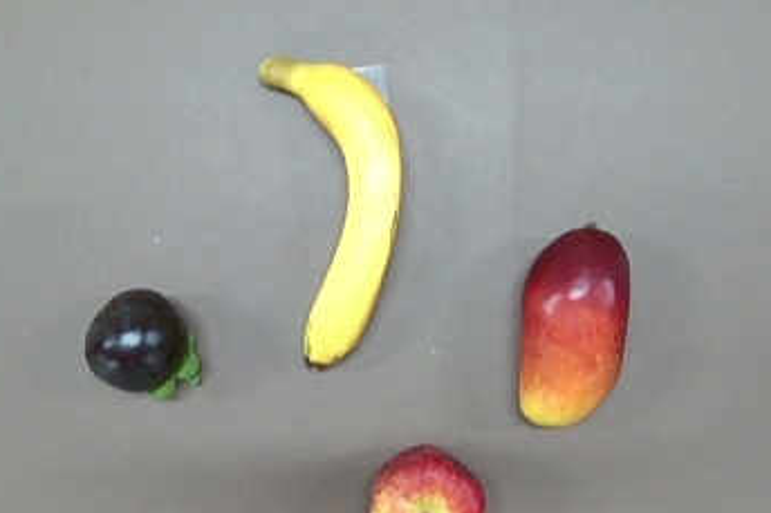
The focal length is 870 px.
Prompt: Would the test x > width / 2 evaluate to true for the dark purple fruit located at (140, 337)?
(A) no
(B) yes
Response: A

Prompt: If the dark purple fruit located at (140, 337) were exchanged with the banana, would the dark purple fruit located at (140, 337) have to travel leftward in the camera's view?
(A) yes
(B) no
Response: B

Prompt: If the robot must leave behind whichever item appears nearer the top of the photo, which of the banana or the dark purple fruit located at (140, 337) does it take?
(A) the banana
(B) the dark purple fruit
Response: B

Prompt: Which of the banana or the dark purple fruit located at (140, 337) survives longer if the picture is cropped downward from its top?
(A) the banana
(B) the dark purple fruit
Response: B

